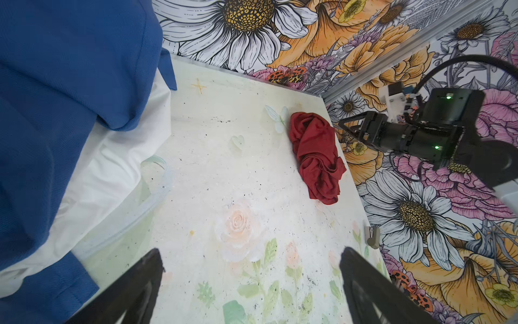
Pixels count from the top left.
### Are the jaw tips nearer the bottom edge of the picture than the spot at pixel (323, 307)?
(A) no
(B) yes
(A) no

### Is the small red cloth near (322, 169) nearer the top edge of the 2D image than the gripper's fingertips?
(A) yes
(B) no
(A) yes

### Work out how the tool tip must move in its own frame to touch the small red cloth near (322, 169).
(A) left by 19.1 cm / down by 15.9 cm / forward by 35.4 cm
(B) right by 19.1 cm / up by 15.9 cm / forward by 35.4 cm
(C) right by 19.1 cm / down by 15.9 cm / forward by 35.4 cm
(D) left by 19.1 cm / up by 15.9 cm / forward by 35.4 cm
(C) right by 19.1 cm / down by 15.9 cm / forward by 35.4 cm

